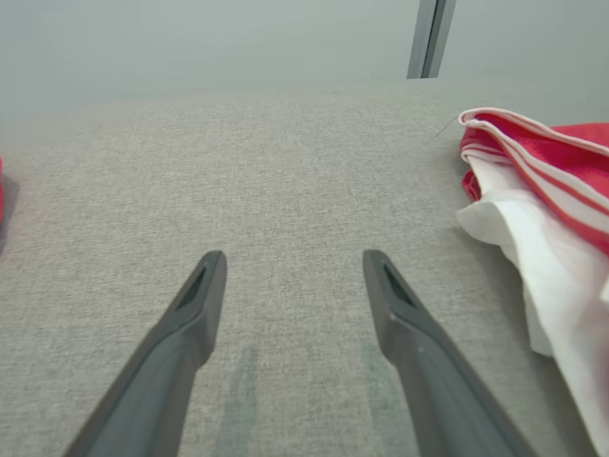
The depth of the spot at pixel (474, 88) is 33.3 centimetres.
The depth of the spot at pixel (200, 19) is 55.3 centimetres.
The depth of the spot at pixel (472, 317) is 14.2 centimetres.
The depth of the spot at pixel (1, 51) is 54.4 centimetres.
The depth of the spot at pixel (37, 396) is 12.5 centimetres.
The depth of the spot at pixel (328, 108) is 30.3 centimetres.
